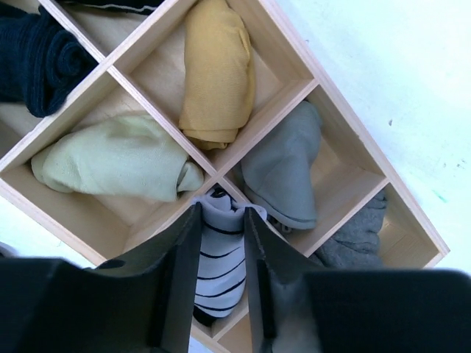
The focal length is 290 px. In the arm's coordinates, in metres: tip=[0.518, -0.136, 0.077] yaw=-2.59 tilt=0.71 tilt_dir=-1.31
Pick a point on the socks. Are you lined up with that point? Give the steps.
Socks: at (221, 257)
Going straight down, the gripper lands at: (223, 212)
Offset right in the picture ≈ -0.001 m
Offset up in the picture ≈ -0.025 m
Picture right, in the arm's axes = (cos(yaw), sin(yaw)) = (cos(-2.59), sin(-2.59)) = (-0.852, -0.524)
Picture up, in the arm's axes = (-sin(yaw), cos(yaw)) = (0.524, -0.852)
Move = offset right * picture right + offset up * picture up = -0.001 * (-0.852, -0.524) + (-0.025) * (0.524, -0.852) = (-0.012, 0.022) m
New position = tip + move = (0.518, -0.136) + (-0.012, 0.022) = (0.506, -0.114) m
Distance to move = sqrt((-0.012)^2 + 0.022^2) = 0.025 m
Lined up (within 0.02 m)? 0.025 >= 0.02, so no
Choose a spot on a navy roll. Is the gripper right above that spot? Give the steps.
Navy roll: at (37, 59)
Going straight down, the gripper lands at: (223, 212)
Offset right in the picture ≈ -0.085 m
Offset up in the picture ≈ 0.076 m
Picture right, in the arm's axes = (cos(yaw), sin(yaw)) = (cos(-2.59), sin(-2.59)) = (-0.852, -0.524)
Picture up, in the arm's axes = (-sin(yaw), cos(yaw)) = (0.524, -0.852)
Move = offset right * picture right + offset up * picture up = -0.085 * (-0.852, -0.524) + 0.076 * (0.524, -0.852) = (0.112, -0.020) m
New position = tip + move = (0.518, -0.136) + (0.112, -0.020) = (0.630, -0.156) m
Distance to move = sqrt(0.112^2 + (-0.020)^2) = 0.114 m
Lined up (within 0.02 m)? 0.114 >= 0.02, so no
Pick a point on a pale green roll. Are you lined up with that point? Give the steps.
Pale green roll: at (110, 158)
Going straight down, the gripper lands at: (223, 212)
Offset right in the picture ≈ -0.057 m
Offset up in the picture ≈ 0.027 m
Picture right, in the arm's axes = (cos(yaw), sin(yaw)) = (cos(-2.59), sin(-2.59)) = (-0.852, -0.524)
Picture up, in the arm's axes = (-sin(yaw), cos(yaw)) = (0.524, -0.852)
Move = offset right * picture right + offset up * picture up = -0.057 * (-0.852, -0.524) + 0.027 * (0.524, -0.852) = (0.063, 0.007) m
New position = tip + move = (0.518, -0.136) + (0.063, 0.007) = (0.581, -0.129) m
Distance to move = sqrt(0.063^2 + 0.007^2) = 0.063 m
Lined up (within 0.02 m)? 0.063 >= 0.02, so no
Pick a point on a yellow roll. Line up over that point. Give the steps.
Yellow roll: at (217, 73)
Going straight down, the gripper lands at: (223, 212)
Offset right in the picture ≈ 0.001 m
Offset up in the picture ≈ 0.072 m
Picture right, in the arm's axes = (cos(yaw), sin(yaw)) = (cos(-2.59), sin(-2.59)) = (-0.852, -0.524)
Picture up, in the arm's axes = (-sin(yaw), cos(yaw)) = (0.524, -0.852)
Move = offset right * picture right + offset up * picture up = 0.001 * (-0.852, -0.524) + 0.072 * (0.524, -0.852) = (0.037, -0.062) m
New position = tip + move = (0.518, -0.136) + (0.037, -0.062) = (0.555, -0.198) m
Distance to move = sqrt(0.037^2 + (-0.062)^2) = 0.072 m
Lined up already (within 0.02 m)? 0.072 >= 0.02, so no
